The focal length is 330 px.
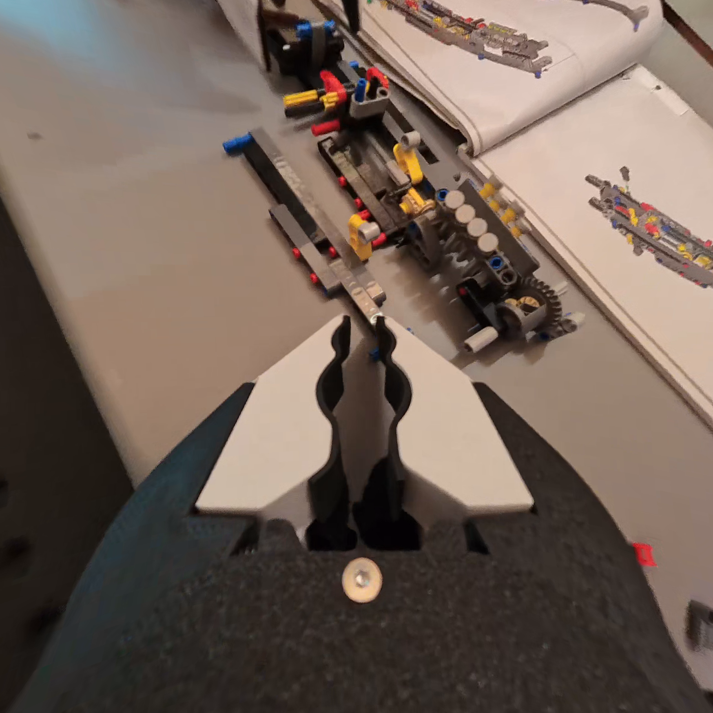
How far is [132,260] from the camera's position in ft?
0.515

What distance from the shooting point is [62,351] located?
0.136m

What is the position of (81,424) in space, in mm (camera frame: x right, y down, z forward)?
(-102, 25, 127)

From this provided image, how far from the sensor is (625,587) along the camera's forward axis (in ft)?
0.167

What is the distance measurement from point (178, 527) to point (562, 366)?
179 mm

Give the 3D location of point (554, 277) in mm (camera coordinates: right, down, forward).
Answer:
(115, -46, 185)

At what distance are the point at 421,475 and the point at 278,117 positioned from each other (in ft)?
0.697

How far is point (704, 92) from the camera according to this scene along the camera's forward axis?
25.0 cm

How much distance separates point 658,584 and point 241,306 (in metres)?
0.230

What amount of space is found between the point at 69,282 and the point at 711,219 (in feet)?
1.222

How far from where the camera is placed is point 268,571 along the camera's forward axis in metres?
0.051

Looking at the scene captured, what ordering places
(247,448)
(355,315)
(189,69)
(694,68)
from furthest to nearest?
(694,68) > (189,69) > (355,315) > (247,448)

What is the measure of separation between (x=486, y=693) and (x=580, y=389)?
0.541 ft

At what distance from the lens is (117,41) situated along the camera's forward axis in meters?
0.191

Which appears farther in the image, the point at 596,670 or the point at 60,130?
the point at 60,130

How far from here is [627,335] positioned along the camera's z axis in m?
0.179

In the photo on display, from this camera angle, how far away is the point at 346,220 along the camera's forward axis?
0.178 meters

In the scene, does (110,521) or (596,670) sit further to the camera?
(110,521)

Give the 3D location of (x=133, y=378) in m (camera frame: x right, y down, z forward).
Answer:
(-0.093, 0.009, 0.143)

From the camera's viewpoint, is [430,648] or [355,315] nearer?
[430,648]

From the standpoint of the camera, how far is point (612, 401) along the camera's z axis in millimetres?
167

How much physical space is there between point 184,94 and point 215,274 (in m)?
0.115

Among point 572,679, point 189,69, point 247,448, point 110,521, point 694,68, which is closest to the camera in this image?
point 572,679
